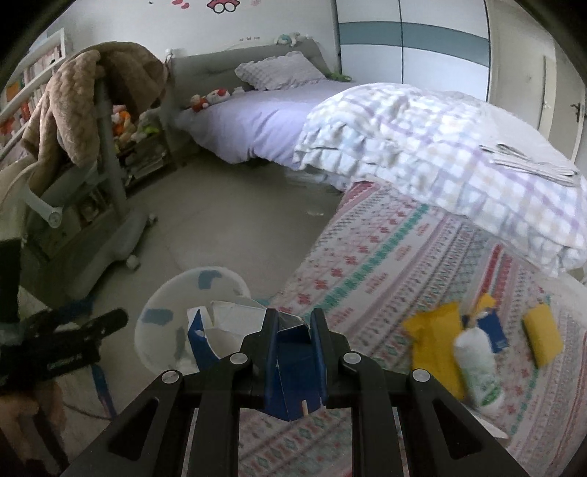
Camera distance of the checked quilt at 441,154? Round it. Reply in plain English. About 0.30 m from the camera.
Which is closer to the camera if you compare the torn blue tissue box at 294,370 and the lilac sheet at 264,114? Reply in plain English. The nearer one is the torn blue tissue box.
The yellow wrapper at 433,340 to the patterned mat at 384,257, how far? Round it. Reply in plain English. Close to 0.14 m.
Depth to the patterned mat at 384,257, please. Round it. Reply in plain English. It's roughly 0.30 m from the lens.
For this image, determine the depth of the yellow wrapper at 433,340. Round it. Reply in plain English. It's 0.19 m away.
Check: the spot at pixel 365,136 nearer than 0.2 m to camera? No
